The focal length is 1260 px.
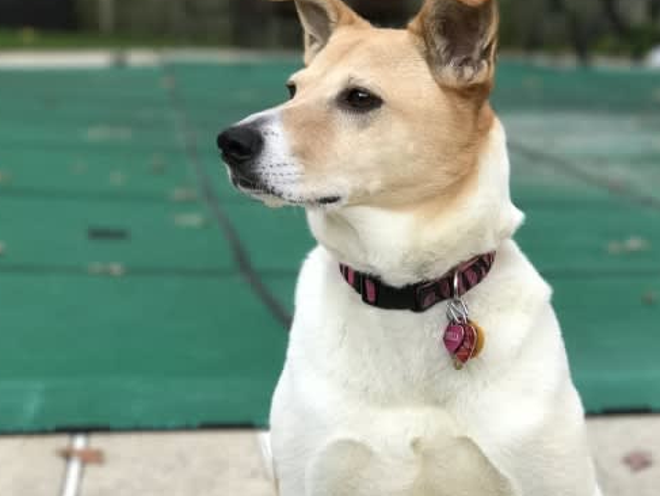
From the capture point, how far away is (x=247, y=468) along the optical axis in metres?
3.59

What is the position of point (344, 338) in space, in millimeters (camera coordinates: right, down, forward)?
(26, 155, 2175)

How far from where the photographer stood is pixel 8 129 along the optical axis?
939 centimetres

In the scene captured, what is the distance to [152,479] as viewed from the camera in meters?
3.51

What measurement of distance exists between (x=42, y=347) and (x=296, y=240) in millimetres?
1985

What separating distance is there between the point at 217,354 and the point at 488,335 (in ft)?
8.21

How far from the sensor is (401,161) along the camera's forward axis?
2213mm

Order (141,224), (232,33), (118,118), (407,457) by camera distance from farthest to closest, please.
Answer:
1. (232,33)
2. (118,118)
3. (141,224)
4. (407,457)

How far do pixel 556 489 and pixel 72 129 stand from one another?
806 centimetres

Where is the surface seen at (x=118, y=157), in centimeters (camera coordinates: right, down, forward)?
(-143, -61, 859)

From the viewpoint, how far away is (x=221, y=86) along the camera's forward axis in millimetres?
12823

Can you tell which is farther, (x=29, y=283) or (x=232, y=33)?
(x=232, y=33)

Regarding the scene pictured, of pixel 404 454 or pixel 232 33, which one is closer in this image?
pixel 404 454

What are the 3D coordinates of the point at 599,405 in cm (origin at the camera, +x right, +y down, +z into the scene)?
(87, 51, 404)

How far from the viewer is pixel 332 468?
82.2 inches

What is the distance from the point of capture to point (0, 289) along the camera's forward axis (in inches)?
211

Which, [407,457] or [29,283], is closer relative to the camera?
[407,457]

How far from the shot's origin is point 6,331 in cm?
477

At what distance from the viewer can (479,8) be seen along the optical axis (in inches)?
88.3

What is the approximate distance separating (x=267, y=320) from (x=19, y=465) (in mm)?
1580

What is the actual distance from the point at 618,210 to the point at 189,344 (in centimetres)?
339

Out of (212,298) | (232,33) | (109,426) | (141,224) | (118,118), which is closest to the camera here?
(109,426)

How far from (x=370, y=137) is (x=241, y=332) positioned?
268 centimetres
